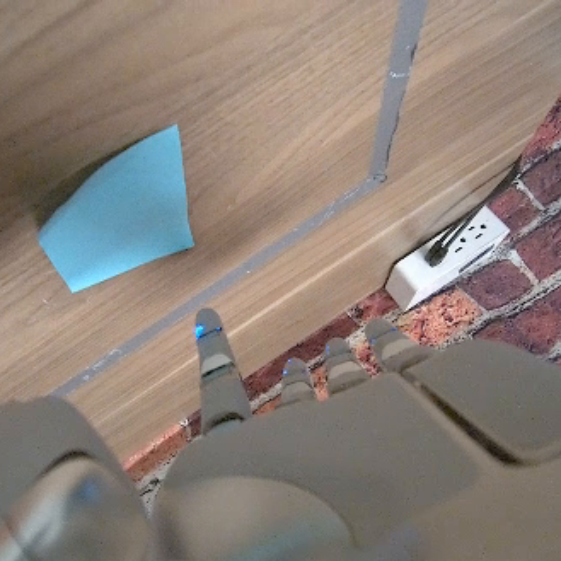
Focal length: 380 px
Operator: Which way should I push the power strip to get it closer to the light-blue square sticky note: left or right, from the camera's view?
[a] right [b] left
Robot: b
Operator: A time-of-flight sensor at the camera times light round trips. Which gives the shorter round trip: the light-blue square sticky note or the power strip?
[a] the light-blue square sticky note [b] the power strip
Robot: a
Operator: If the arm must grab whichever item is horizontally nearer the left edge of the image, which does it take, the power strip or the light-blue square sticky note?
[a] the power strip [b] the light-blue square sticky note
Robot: b
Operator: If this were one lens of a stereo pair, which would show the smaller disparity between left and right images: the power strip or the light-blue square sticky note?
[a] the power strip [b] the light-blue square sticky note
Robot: a
